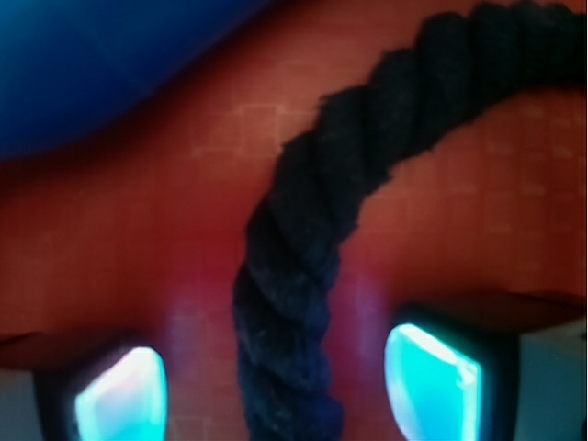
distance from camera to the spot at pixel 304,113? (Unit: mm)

about 83 mm

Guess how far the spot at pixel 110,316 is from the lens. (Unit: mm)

about 88 mm

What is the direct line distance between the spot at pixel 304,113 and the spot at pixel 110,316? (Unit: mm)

about 82 mm

